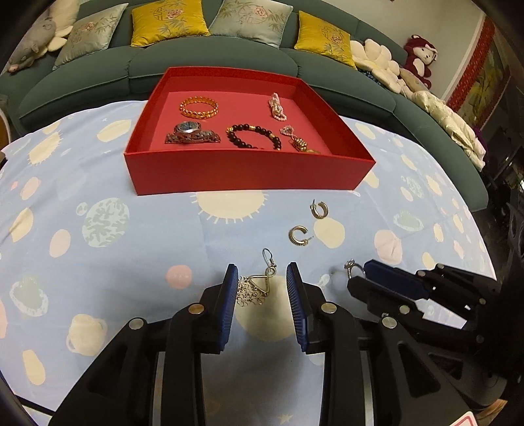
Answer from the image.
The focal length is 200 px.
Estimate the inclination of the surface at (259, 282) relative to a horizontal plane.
0 deg

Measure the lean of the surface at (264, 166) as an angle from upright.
3 deg

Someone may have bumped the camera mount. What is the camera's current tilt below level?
53 deg

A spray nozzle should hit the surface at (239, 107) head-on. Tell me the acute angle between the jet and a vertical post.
1 deg

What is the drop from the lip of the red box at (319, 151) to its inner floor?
0.047 m

